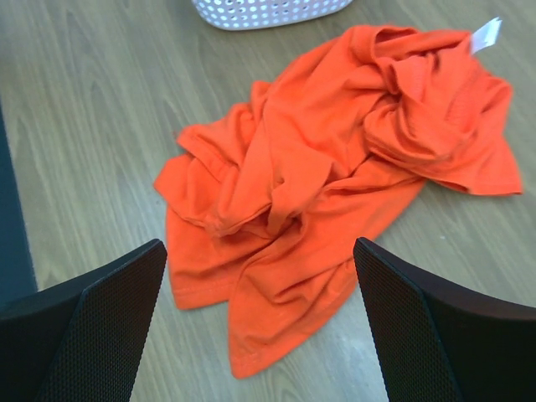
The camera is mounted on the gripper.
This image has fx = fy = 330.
Query: What's the left-right separation from the fingertips to the white label located at column 484, row 38, in cm?
Result: Right: 18.9 cm.
Query: Is the gripper's aim off the orange fabric located at column 310, row 167 by no more than 3 cm?
Result: No.
Query: Along the gripper's forward direction, how far do the fingertips have left to the orange fabric located at column 310, row 167, in cm?
Result: About 11.7 cm.
Query: How far ahead of the fingertips is the white label located at column 484, row 38, measured along the gripper's pointing direction, in cm?
Result: About 20.4 cm.
